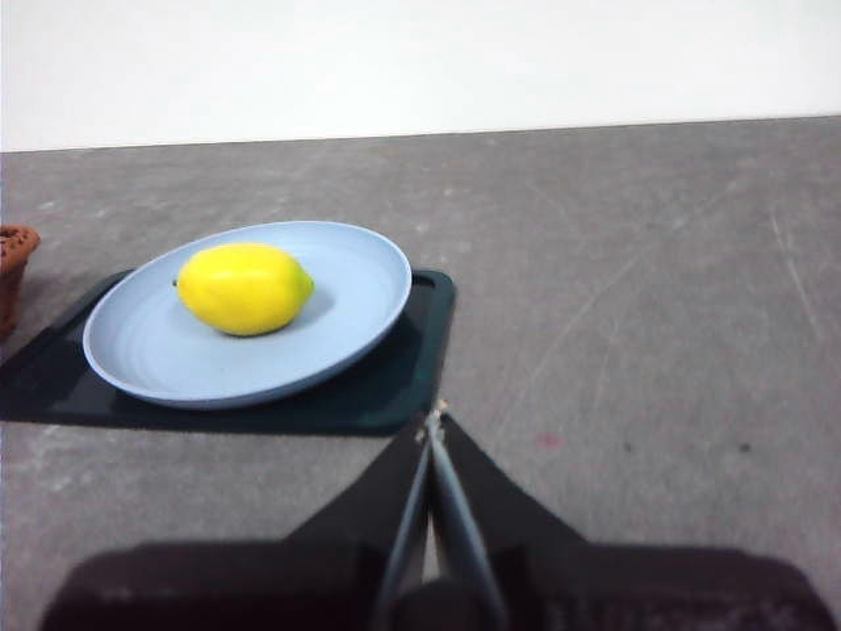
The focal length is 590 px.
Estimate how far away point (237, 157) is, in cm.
71.5
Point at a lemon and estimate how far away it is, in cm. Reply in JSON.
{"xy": [246, 288], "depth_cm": 34.3}
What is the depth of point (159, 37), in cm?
71.6
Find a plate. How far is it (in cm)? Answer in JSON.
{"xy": [356, 317], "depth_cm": 37.5}
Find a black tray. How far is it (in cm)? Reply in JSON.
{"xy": [383, 381], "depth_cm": 32.8}
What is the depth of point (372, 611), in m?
0.068
